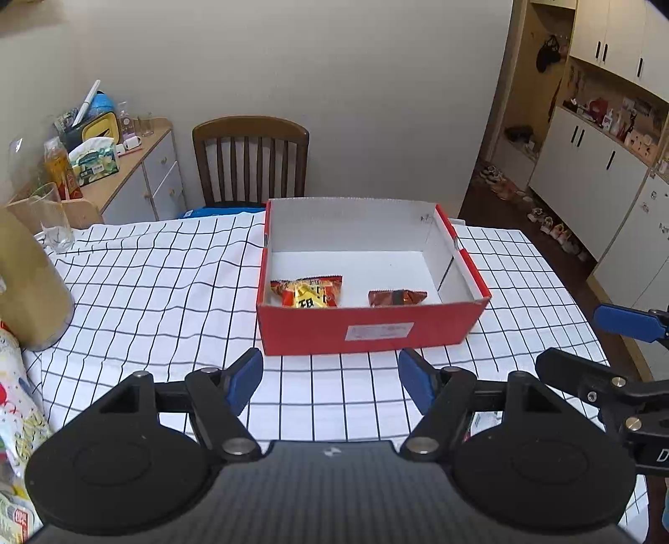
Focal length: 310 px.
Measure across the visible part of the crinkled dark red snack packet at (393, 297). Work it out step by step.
Actual span ≈ 8.6 cm
Edge pixels: (368, 298), (426, 296)
Apparent span = √((426 − 368)² + (298 − 296)²) = 58 px
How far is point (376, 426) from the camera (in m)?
0.337
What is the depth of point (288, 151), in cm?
105.1
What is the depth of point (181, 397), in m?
0.085
